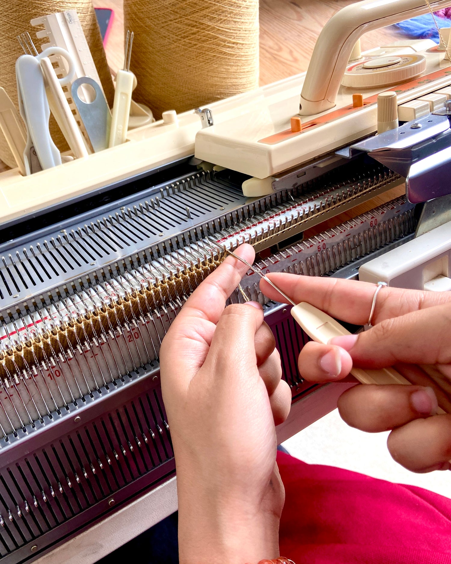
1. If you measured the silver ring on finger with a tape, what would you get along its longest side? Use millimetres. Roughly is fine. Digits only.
18
